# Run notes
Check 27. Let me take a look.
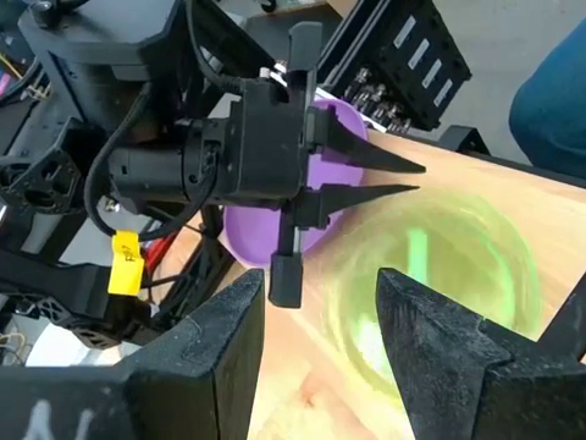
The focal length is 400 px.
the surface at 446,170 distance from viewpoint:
12.6 inches
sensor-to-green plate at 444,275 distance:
11.1 inches
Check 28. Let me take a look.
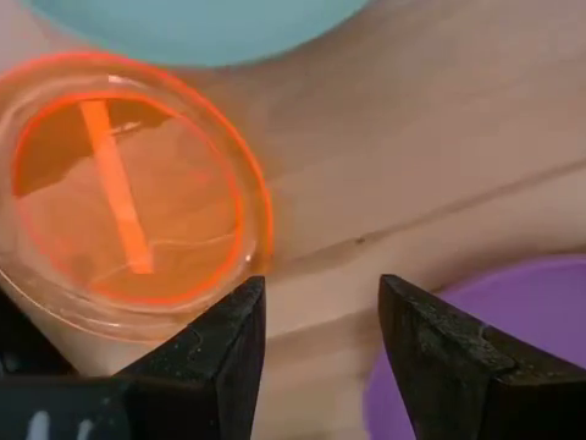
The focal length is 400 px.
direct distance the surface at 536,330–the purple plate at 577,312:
0.9 inches
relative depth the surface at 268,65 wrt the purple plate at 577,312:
-2.0 inches
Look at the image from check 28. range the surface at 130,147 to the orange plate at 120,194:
1.1 inches
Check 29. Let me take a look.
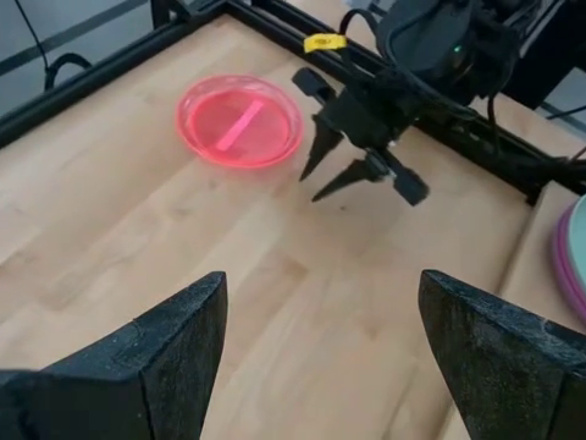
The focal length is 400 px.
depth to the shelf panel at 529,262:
16.7 inches
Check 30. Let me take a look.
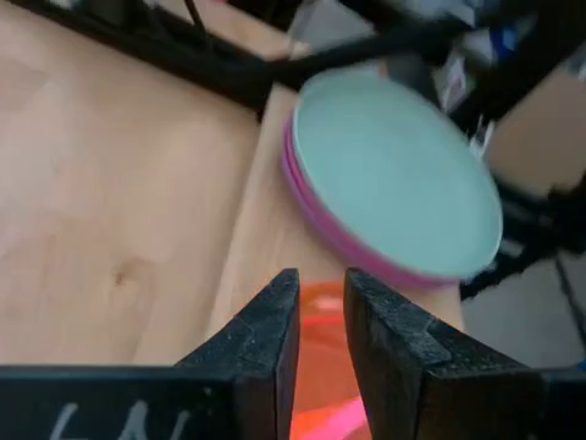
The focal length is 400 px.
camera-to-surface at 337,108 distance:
13.1 inches
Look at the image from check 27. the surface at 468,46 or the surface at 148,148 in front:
the surface at 148,148
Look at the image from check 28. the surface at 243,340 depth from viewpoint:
2.9 inches
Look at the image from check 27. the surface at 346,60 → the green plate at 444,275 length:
14.3 inches
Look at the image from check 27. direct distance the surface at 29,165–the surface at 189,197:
3.9 inches
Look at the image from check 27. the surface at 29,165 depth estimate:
9.3 inches
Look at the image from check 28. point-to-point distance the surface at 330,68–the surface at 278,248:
3.8 inches
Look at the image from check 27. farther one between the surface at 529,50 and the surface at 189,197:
the surface at 529,50
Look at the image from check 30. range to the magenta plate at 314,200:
10.6 inches
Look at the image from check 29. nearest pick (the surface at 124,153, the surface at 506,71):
the surface at 506,71
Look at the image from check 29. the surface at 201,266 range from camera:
15.7 inches
